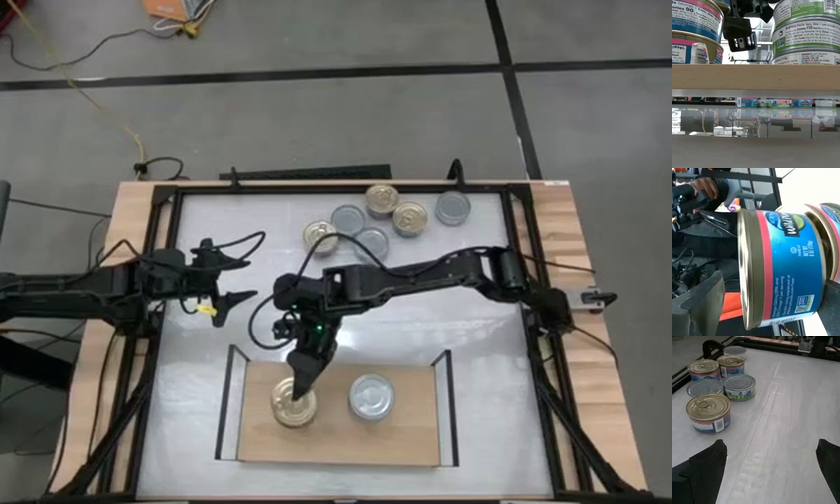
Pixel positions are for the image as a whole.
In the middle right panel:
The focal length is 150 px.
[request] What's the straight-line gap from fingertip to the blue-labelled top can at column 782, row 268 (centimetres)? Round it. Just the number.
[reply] 3
